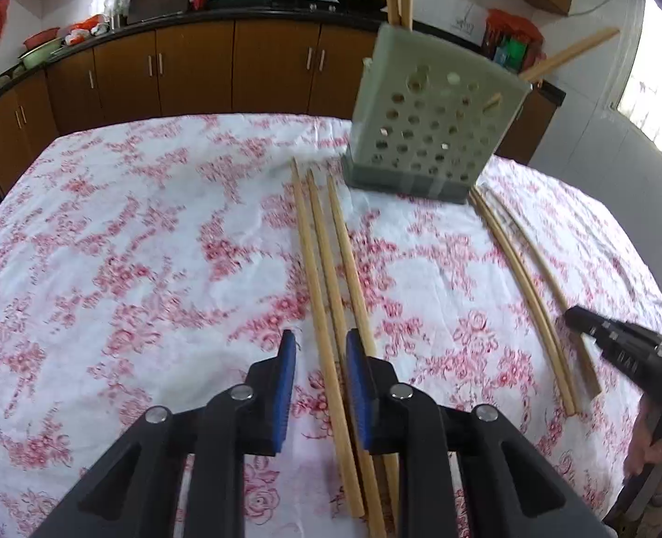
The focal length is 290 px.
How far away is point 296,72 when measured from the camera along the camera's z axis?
1060 millimetres

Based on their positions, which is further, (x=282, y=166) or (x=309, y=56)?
(x=309, y=56)

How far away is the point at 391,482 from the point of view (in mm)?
104

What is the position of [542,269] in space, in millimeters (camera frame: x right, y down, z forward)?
(210, 0, 225)

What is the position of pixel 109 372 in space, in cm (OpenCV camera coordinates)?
(-11.5, 5.4, 10.8)

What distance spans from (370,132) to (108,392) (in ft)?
0.790

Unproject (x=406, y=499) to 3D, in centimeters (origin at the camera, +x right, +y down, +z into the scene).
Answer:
(1.6, 4.8, 4.4)

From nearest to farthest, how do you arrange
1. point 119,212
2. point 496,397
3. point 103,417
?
point 103,417, point 496,397, point 119,212

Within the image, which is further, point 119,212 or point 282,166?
point 282,166

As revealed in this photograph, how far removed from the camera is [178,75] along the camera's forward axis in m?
0.941

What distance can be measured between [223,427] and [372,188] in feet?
0.720

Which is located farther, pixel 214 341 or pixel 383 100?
pixel 383 100

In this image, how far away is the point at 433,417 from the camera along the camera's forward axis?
6.7 cm

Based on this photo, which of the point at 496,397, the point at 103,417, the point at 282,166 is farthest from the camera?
the point at 282,166

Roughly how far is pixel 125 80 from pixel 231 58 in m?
0.552

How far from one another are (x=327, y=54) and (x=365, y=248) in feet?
4.070

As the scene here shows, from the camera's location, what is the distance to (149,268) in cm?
15.2

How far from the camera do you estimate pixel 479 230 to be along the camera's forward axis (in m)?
0.239

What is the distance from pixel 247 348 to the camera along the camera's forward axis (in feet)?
0.447

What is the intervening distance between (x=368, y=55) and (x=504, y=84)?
3.928 feet

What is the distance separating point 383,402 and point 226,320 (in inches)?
3.85

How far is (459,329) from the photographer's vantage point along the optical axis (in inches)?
6.56

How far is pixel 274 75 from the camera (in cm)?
105.2
